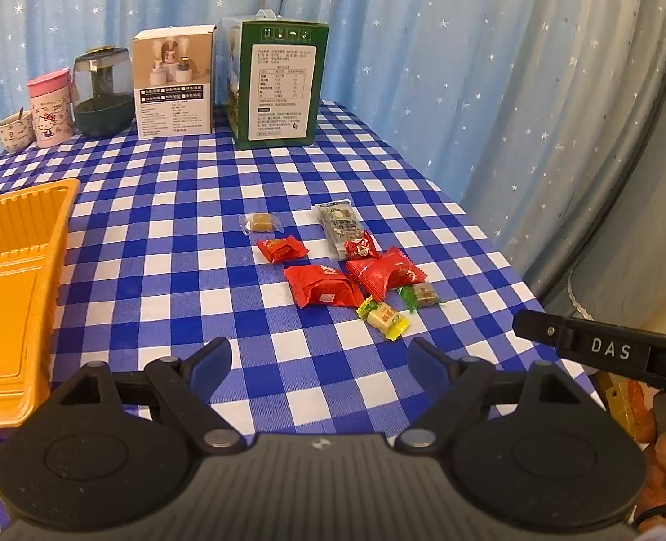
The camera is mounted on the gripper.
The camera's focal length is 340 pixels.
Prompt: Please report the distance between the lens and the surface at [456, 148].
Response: 0.908 m

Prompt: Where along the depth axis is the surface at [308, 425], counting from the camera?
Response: 0.222 m

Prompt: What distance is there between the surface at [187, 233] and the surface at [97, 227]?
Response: 0.117 m

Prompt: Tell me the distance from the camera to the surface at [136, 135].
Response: 0.485 m

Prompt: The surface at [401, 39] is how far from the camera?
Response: 0.658 m

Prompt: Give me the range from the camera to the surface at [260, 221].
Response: 0.352 m

